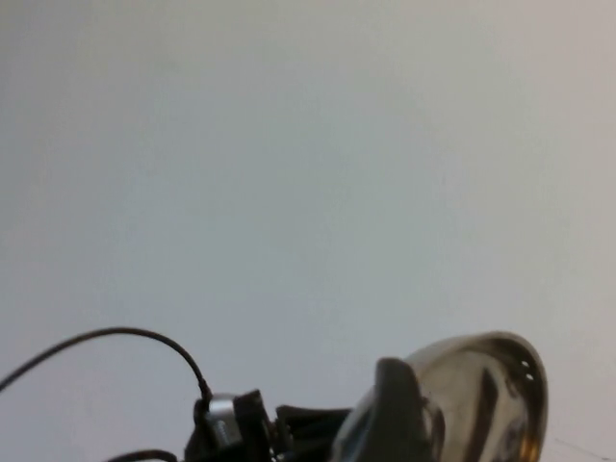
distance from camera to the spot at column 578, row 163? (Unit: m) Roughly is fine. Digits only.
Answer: 0.58
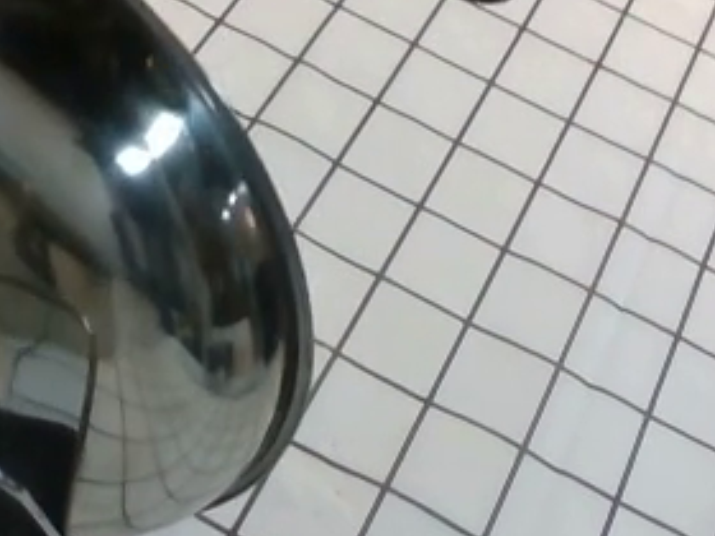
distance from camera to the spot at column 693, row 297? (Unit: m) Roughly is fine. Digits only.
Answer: 0.69
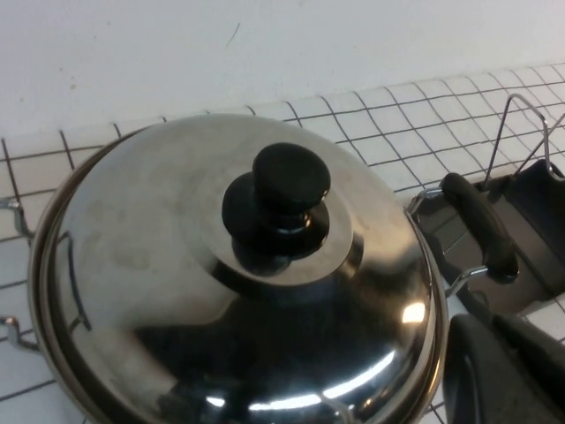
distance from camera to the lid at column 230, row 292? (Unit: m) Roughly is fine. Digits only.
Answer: 0.25
